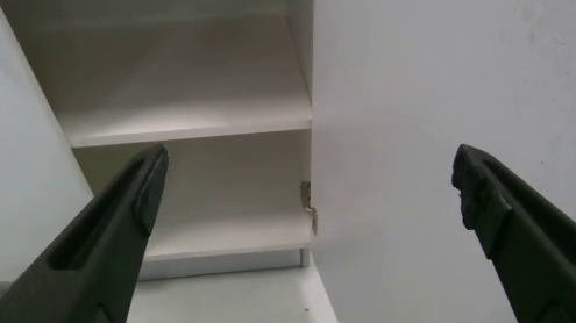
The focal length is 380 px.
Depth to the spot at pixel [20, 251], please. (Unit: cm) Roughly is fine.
Approx. 68 centimeters

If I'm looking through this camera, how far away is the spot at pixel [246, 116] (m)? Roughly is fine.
Approx. 0.57 meters

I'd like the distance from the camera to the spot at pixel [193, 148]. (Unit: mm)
Approx. 891 millimeters

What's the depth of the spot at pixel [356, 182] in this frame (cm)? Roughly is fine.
Approx. 43 centimeters

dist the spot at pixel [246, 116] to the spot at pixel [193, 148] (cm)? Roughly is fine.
Approx. 36 centimeters

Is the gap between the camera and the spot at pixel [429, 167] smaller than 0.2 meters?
Nope

